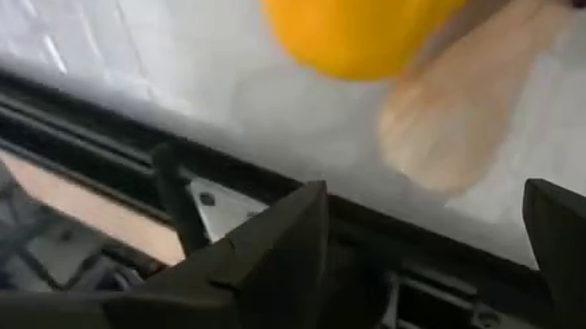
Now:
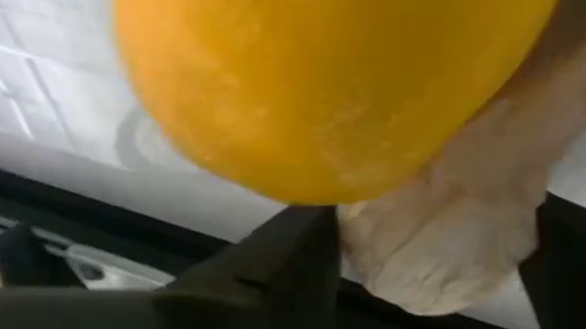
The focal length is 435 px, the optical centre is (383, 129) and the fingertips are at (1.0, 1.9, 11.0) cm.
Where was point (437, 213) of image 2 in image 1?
[430, 104]
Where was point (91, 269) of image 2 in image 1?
[208, 197]
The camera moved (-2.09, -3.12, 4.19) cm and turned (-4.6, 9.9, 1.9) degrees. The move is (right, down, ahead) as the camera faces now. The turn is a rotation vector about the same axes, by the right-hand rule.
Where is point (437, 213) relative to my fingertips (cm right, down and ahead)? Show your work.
Same point in image 1: (430, 104)
Lens distortion: small
With the camera's turn undone = (430, 104) rotated by (4.6, -9.9, -1.9) degrees = (353, 68)
Parallax in y = 68 - 213 = -145 px
Pixels from centre = 68 - 129 = -61 px
Depth = (focal length × move down - pixels from centre × move ahead) / parallax = (435 × (-3.12) - (-61) × 4.19) / (-145) = (-1357.2 - (-255.59)) / (-145) = -1101.61 / (-145) = 7.6 cm
Right of the camera = (x - centre x) × depth / focal length = (437 - 383) × 7.6 / 435 = 0.9 cm
Down from the camera = (y - centre y) × depth / focal length = (213 - 129) × 7.6 / 435 = 1.5 cm
Offset = (right, down, depth) - fingertips = (0.9, 1.5, 7.6) - (1.0, 1.9, 11.0) = (-0.1, -0.4, -3.4) cm
Would the fingertips close on that exact spot? maybe
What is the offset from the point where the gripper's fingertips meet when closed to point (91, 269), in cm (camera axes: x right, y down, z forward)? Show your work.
Same point in image 1: (208, 197)
Lens distortion: small
With the camera's turn undone = (208, 197) rotated by (4.6, -9.9, -1.9) degrees = (118, 174)
Parallax in y = 174 - 269 = -95 px
Pixels from centre = 174 - 129 = 45 px
Depth = (focal length × move down - pixels from centre × move ahead) / parallax = (435 × (-3.12) - 45 × 4.19) / (-95) = (-1357.2 - 188.55) / (-95) = -1545.75 / (-95) = 16.3 cm
Right of the camera ≈ -11.1 cm
Down from the camera ≈ 5.3 cm
Offset = (right, down, depth) - fingertips = (-11.1, 5.3, 16.3) - (1.0, 1.9, 11.0) = (-12.1, 3.4, 5.3) cm
Would the fingertips close on that exact spot? no
